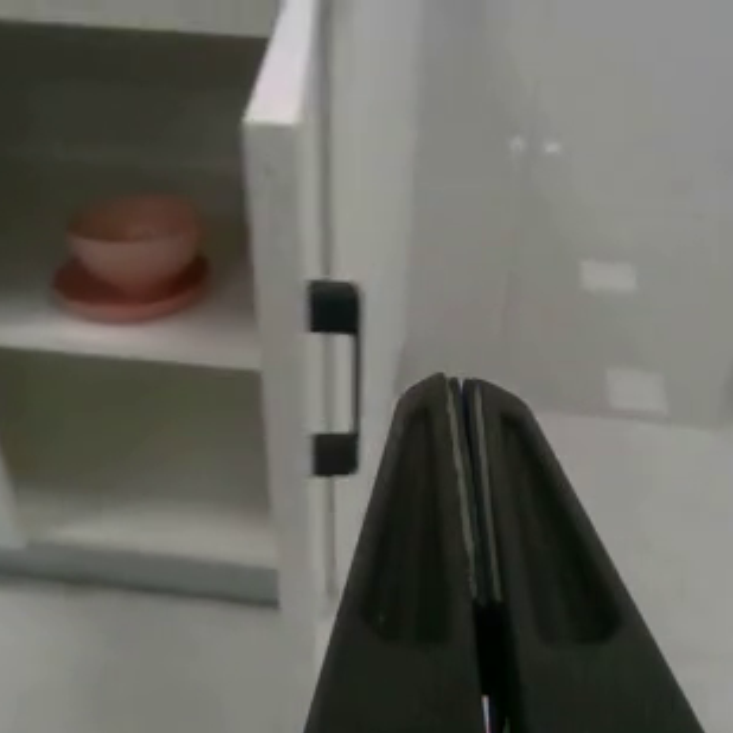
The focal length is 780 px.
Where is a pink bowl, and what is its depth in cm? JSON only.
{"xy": [138, 262], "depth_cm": 80.0}
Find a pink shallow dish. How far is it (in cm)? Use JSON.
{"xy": [98, 300], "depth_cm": 80.1}
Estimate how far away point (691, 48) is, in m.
1.084
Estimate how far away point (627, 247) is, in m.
1.275
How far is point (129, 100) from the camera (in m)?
1.064
